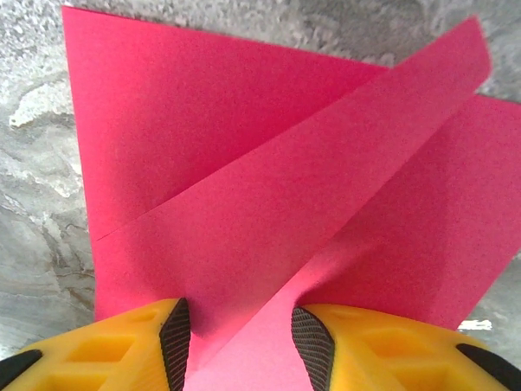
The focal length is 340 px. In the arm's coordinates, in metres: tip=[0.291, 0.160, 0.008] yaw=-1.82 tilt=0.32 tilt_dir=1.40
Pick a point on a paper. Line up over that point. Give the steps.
Paper: pixel (241, 159)
Where the gripper would land: (249, 311)
Error right in the image ≈ 0.000 m
Error up in the image ≈ 0.046 m
Image right, in the arm's axes = (cos(yaw), sin(yaw)) = (cos(-1.82), sin(-1.82)) = (-0.247, -0.969)
Image up, in the arm's axes = (-sin(yaw), cos(yaw)) = (0.969, -0.247)
Move = error right · image right + error up · image up = 0.000 · (-0.247, -0.969) + 0.046 · (0.969, -0.247) = (0.045, -0.011) m
New position = tip + move = (0.291, 0.160) + (0.045, -0.011) = (0.336, 0.149) m
Distance to move = √(0.045² + (-0.011)²) = 0.046 m
Lined up before the move (within 0.02 m)? 0.046 ≥ 0.02, so no
